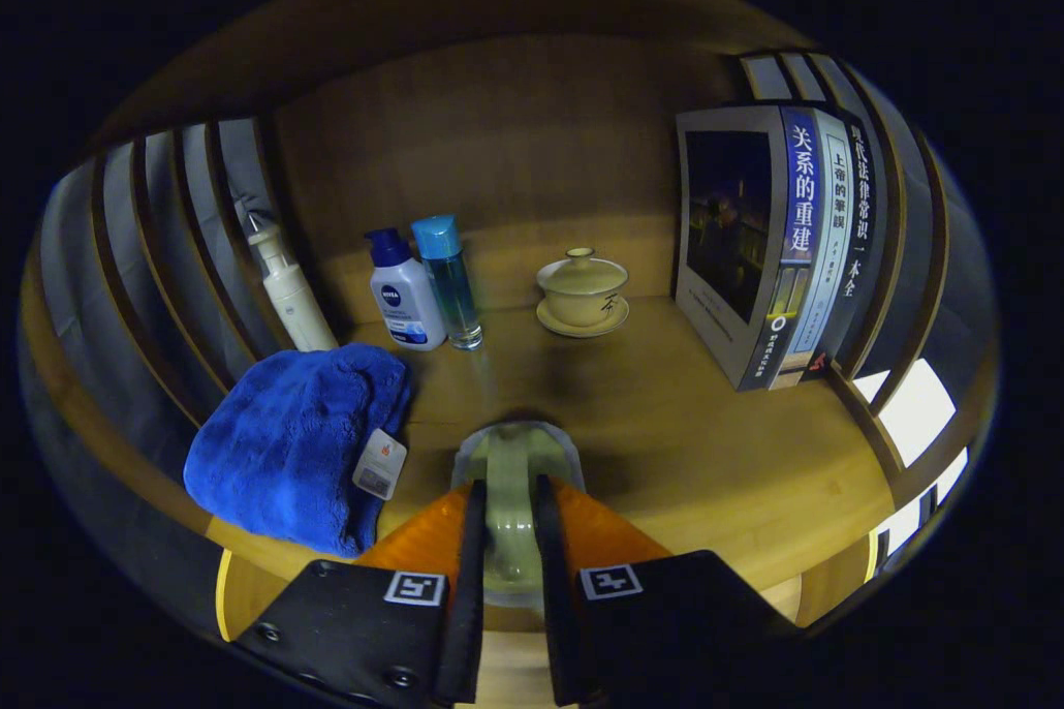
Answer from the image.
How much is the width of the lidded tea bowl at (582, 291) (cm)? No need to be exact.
About 7 centimeters.
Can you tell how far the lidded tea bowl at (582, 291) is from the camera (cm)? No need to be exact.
The lidded tea bowl at (582, 291) sits about 27 centimeters away.
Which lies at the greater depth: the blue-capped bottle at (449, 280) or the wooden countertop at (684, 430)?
My answer is the blue-capped bottle.
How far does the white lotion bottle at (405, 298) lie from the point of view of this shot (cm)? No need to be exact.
Around 29 centimeters.
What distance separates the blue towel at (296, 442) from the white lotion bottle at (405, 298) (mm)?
My estimate is 177 millimeters.
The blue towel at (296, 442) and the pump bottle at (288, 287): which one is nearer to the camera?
That's the blue towel.
